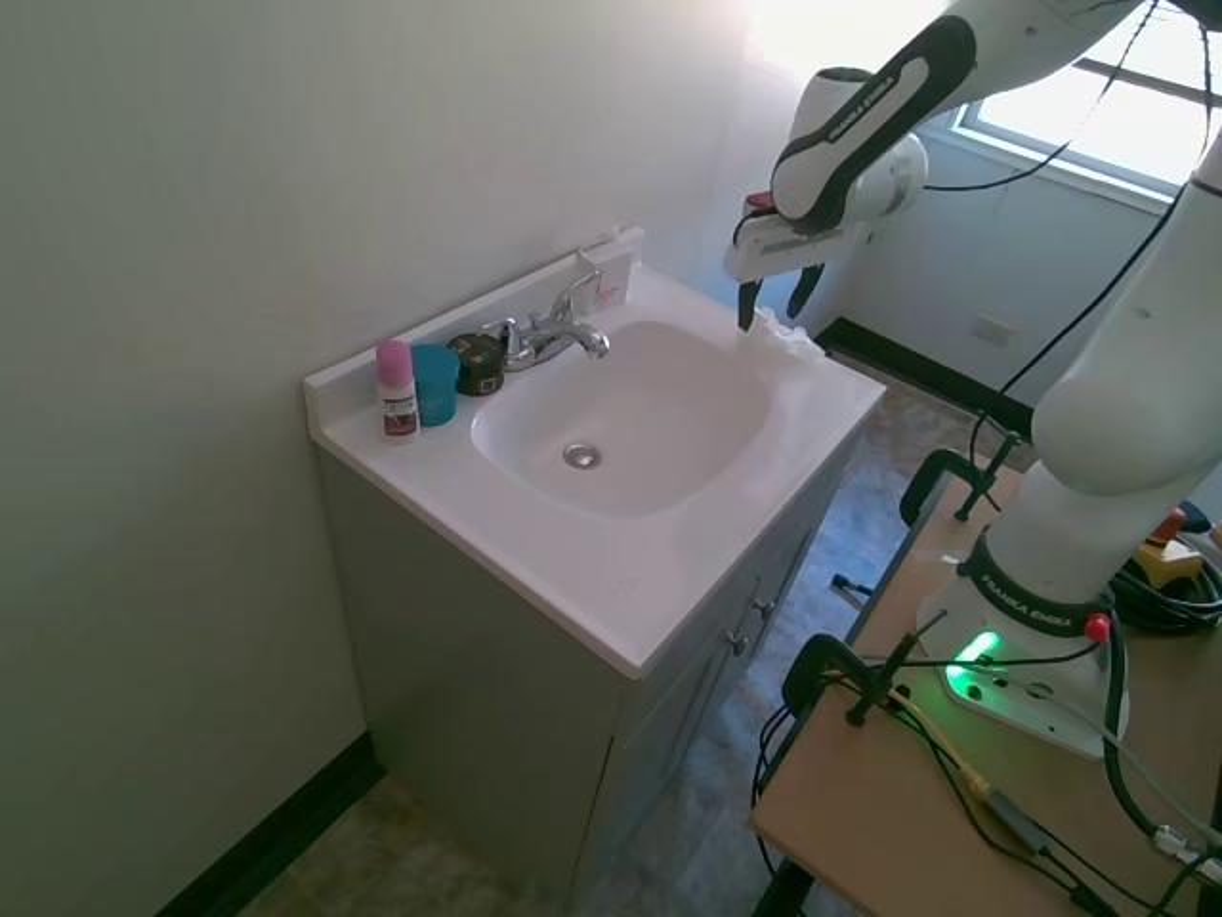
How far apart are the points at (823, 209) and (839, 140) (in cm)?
6.8
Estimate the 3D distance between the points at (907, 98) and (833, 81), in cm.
17.7
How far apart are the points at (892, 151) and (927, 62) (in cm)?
15.4
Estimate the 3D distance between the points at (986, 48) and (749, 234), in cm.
34.4
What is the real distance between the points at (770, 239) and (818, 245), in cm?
9.3
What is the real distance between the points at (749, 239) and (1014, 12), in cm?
37.2
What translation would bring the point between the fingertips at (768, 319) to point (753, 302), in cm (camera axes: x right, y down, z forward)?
-3.4, -1.2, -6.2
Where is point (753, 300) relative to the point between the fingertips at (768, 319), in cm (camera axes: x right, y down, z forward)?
-3.5, -1.4, -6.5
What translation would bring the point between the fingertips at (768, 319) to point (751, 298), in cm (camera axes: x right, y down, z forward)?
-3.8, -1.6, -7.0
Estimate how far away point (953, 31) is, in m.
0.626
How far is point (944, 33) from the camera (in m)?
0.631
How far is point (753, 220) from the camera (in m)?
0.923
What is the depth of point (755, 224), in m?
0.932
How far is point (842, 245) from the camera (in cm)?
102.2
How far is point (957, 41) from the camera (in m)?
0.625
